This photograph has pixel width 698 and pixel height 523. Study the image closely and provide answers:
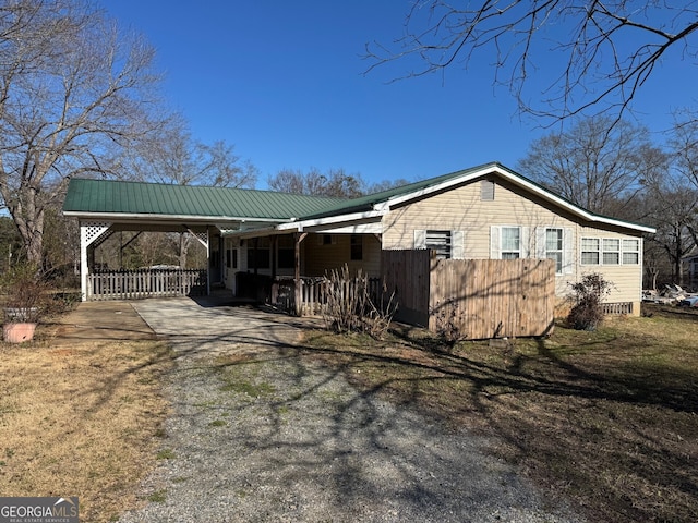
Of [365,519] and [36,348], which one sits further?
[36,348]

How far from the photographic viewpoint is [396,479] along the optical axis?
3480mm

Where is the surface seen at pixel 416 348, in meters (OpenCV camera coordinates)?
(1.27, 1.64, 8.56)

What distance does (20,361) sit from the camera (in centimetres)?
662

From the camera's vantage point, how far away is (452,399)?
569 cm

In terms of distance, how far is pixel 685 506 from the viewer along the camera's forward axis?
324 cm

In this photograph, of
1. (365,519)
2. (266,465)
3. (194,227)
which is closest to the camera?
(365,519)

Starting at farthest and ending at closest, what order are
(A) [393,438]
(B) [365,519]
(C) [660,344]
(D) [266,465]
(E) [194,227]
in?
1. (E) [194,227]
2. (C) [660,344]
3. (A) [393,438]
4. (D) [266,465]
5. (B) [365,519]

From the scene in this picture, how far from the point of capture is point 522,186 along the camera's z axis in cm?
1353

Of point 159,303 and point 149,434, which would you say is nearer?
point 149,434

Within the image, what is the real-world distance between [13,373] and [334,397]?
431 cm

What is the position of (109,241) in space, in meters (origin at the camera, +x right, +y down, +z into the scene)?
(-16.80, -1.42, 31.73)

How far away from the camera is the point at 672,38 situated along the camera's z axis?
3559mm

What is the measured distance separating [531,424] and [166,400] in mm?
4102

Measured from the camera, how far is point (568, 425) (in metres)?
4.91

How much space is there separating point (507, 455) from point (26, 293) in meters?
8.75

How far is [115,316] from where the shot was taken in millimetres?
11328

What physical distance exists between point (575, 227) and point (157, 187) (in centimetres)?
1519

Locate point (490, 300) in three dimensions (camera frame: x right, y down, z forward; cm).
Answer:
(301, 83, 964)

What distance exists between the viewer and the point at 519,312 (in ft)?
32.8

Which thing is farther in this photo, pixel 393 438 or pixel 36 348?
pixel 36 348

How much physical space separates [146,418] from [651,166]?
3334cm

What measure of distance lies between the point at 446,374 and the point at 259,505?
4.39 metres
